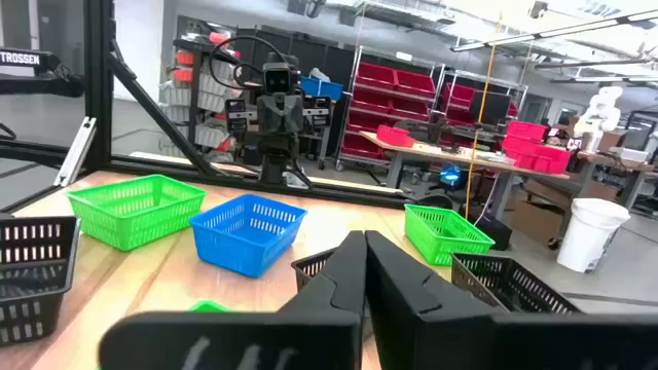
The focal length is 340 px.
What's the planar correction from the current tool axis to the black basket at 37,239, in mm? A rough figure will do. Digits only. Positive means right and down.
(-332, 124)
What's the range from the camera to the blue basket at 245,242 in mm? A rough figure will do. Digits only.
398
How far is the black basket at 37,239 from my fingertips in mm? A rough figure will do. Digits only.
418
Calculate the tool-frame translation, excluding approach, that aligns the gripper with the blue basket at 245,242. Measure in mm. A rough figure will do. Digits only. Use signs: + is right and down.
(-113, 144)
